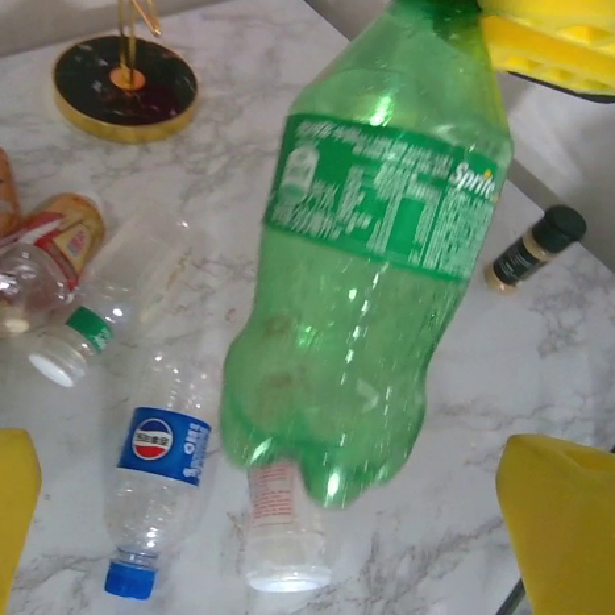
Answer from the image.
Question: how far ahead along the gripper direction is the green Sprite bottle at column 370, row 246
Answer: 4 cm

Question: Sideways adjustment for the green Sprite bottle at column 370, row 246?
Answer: Right 2 cm

